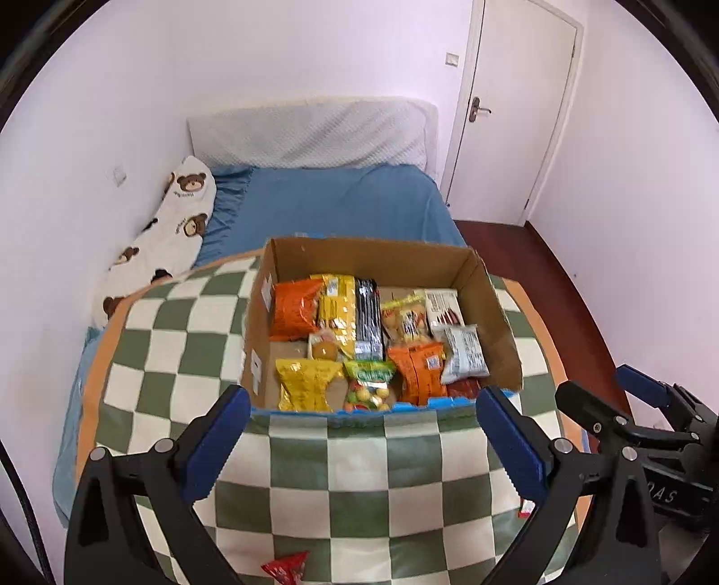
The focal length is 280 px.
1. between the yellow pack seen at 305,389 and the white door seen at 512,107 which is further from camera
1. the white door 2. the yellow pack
1.
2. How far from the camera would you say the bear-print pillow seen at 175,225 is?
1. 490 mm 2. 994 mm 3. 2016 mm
2.
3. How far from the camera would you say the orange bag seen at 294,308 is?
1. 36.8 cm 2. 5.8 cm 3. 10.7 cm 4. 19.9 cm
1.
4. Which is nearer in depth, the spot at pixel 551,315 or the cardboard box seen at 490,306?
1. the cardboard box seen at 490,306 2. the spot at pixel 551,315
1.
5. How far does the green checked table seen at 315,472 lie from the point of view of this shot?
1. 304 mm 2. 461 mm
1.
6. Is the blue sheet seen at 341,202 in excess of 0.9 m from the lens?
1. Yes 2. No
1.
